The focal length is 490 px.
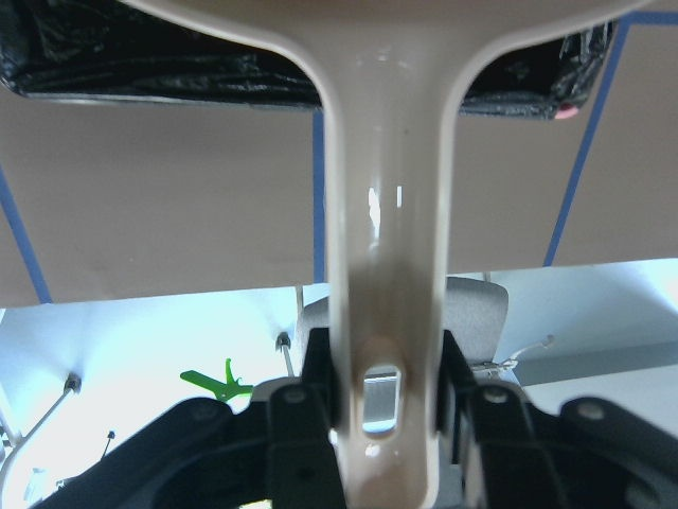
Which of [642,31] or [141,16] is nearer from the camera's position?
[141,16]

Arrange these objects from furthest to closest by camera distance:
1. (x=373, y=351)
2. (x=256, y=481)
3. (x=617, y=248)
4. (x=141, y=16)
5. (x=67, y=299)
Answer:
(x=617, y=248), (x=67, y=299), (x=141, y=16), (x=373, y=351), (x=256, y=481)

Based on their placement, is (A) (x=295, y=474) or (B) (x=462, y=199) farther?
(B) (x=462, y=199)

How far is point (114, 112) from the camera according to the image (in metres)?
0.368

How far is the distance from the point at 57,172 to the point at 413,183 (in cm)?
35.5

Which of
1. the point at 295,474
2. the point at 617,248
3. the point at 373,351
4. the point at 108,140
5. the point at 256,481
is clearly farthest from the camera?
the point at 617,248

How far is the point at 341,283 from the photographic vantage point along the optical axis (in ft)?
0.437

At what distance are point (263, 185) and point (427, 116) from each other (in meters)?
0.310

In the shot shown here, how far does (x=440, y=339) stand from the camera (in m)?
0.135

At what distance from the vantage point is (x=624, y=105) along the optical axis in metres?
0.434

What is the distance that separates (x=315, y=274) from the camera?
47.9 cm

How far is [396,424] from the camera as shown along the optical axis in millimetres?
142

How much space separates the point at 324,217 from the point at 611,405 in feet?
1.162

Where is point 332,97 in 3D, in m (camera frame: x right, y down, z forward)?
(-0.003, -0.039, 0.122)

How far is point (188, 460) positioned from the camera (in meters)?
0.092

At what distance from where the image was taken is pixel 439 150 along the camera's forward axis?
12.3 cm

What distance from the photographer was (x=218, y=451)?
3.83 inches

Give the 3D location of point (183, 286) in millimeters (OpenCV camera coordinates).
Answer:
(-152, 32, 465)

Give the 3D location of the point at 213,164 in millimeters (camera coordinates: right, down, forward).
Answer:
(-107, -73, 402)

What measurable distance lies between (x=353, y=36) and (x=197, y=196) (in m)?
0.321

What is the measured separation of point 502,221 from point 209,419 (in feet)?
1.375

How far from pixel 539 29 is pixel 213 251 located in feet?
1.215

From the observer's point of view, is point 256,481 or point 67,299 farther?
point 67,299
